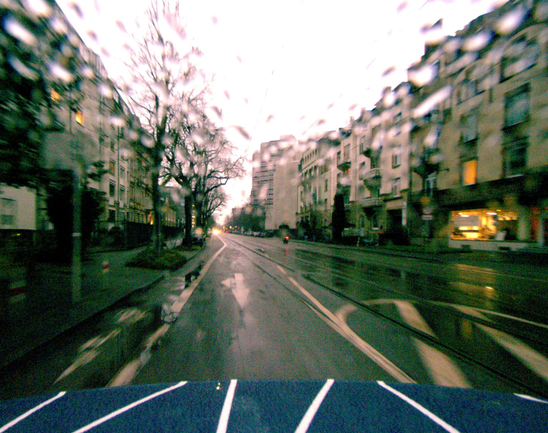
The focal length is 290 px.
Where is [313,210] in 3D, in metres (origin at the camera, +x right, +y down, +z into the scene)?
(6.89, -0.89, 55.56)

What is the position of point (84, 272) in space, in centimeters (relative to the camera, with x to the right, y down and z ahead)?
(-699, 204, 950)

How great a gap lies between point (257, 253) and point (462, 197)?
702 inches

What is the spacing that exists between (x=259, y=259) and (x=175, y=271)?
18.2 ft

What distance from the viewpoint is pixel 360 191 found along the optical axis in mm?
42127

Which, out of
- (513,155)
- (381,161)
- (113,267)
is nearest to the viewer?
(113,267)

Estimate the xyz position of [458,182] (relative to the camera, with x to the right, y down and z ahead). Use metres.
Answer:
(14.82, -2.63, 26.12)

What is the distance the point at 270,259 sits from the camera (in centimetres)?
1613

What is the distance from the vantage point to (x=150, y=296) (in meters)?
7.18

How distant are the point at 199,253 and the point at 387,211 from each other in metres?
23.9

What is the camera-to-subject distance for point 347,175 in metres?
46.3

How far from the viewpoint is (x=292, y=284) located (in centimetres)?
865

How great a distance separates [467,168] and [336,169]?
987 inches

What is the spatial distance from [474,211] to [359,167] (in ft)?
62.5

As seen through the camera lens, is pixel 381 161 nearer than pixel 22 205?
No

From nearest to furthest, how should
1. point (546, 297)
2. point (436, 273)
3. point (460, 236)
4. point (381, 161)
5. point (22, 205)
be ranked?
1. point (546, 297)
2. point (436, 273)
3. point (22, 205)
4. point (460, 236)
5. point (381, 161)

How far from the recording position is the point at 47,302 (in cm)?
548

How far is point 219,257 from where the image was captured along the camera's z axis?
1709 cm

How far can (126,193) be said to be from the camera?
3630 cm

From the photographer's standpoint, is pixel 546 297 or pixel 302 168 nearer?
pixel 546 297

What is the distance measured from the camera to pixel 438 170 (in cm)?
2810

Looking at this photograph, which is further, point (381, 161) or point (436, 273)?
point (381, 161)

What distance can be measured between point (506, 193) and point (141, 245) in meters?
26.9
